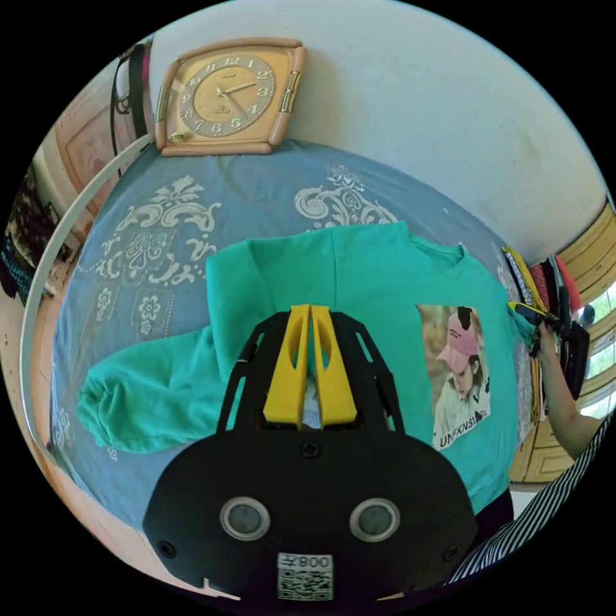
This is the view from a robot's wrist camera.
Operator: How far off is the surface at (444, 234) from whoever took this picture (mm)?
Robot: Close to 431 millimeters.
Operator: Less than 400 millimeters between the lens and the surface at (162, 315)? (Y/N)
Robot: Y
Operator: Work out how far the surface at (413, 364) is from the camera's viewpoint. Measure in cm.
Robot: About 26.7 centimeters.
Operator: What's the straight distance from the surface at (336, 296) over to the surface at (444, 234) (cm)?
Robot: ~46.1 centimeters
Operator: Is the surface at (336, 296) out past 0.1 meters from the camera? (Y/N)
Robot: Y
